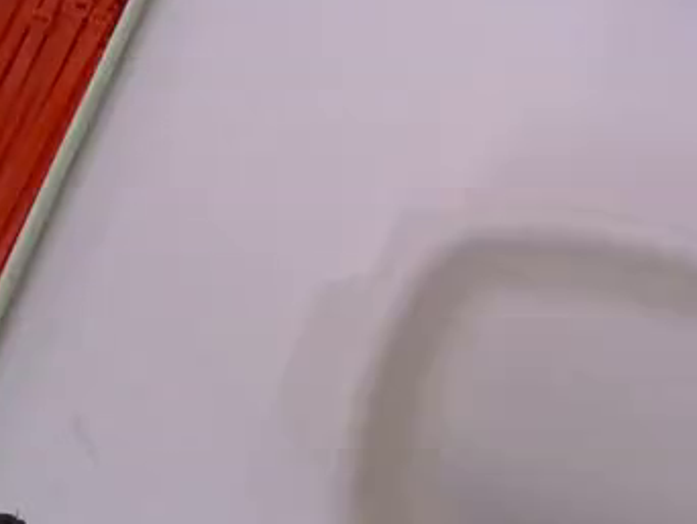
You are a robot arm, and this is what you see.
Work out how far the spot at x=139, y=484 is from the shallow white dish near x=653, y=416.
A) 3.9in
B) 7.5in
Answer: B)
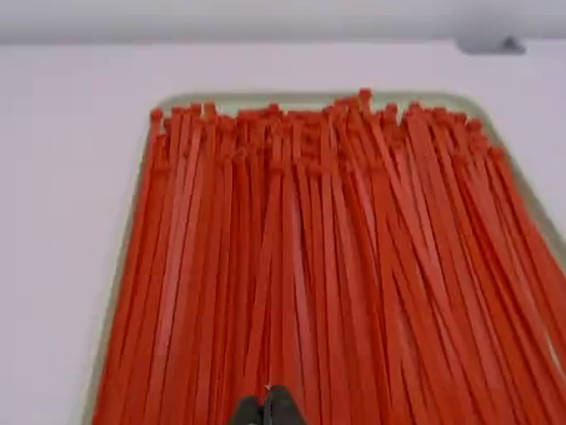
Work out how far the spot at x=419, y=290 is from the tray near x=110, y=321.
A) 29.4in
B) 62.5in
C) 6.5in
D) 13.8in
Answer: C)
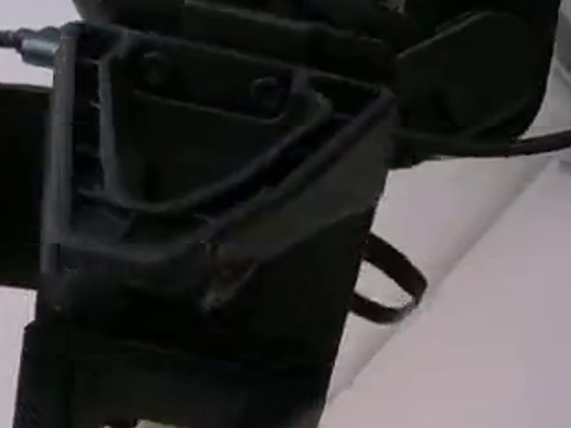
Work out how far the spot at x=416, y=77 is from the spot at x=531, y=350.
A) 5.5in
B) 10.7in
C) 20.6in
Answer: C)
